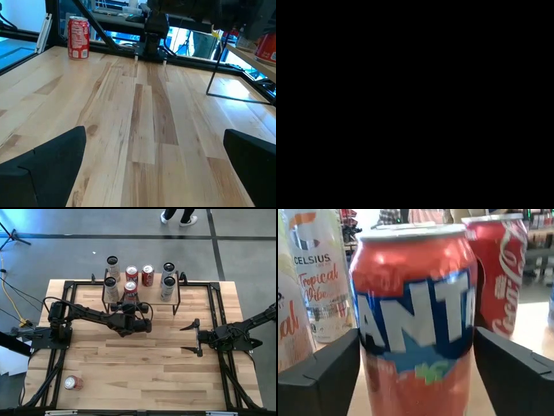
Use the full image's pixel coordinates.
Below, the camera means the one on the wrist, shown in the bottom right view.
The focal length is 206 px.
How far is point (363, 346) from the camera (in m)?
0.10
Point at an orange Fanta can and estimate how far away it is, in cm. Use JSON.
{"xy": [412, 308], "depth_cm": 8.4}
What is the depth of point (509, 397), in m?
0.07
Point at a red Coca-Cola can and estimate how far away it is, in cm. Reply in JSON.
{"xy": [500, 270], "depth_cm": 18.2}
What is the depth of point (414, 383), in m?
0.10
